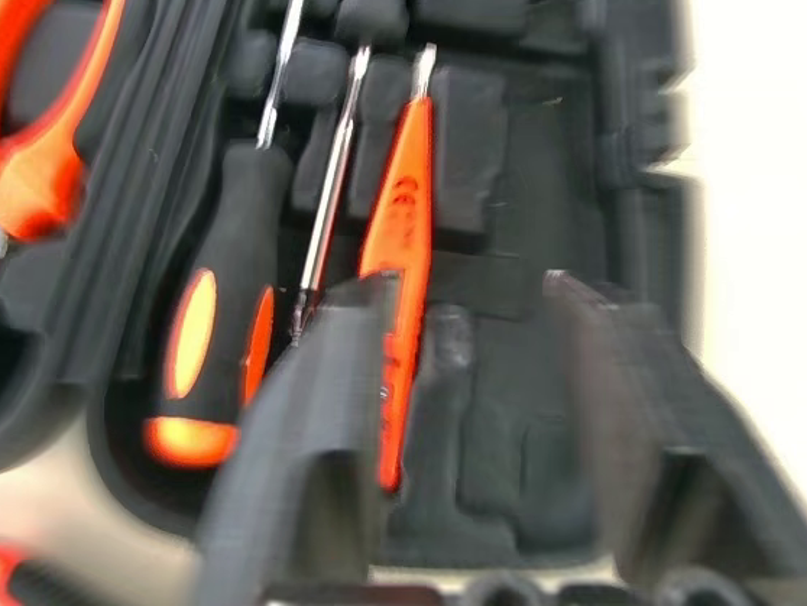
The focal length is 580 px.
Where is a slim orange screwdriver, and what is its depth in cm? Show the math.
Location: (399, 237)
Edges: (360, 260), (428, 270)
Size in the image = √((428 − 360)² + (270 − 260)²) = 69 px
Physical size ≈ 1.8 cm
Depth = focal length × physical size / size in the image = 580 × 1.8 / 69 = 15.1 cm
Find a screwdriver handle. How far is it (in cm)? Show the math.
Location: (221, 320)
Edges: (188, 468), (267, 149)
Size in the image = √((267 − 188)² + (468 − 149)²) = 329 px
Physical size ≈ 8.4 cm
Depth = focal length × physical size / size in the image = 580 × 8.4 / 329 = 14.8 cm
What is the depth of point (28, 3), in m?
0.17
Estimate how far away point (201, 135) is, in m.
0.16
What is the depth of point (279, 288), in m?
0.15
